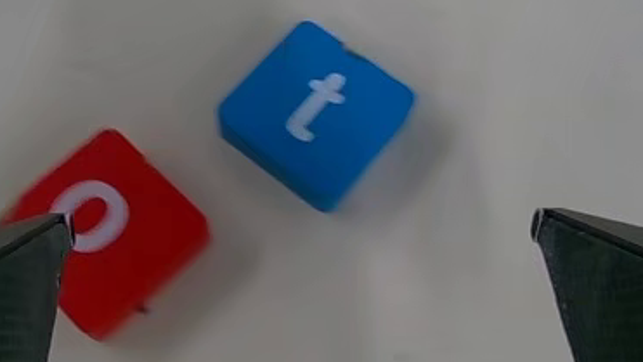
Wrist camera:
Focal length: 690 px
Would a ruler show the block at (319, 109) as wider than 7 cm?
Nope.
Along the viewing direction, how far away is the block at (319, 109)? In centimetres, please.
Somewhere near 15.6 cm.
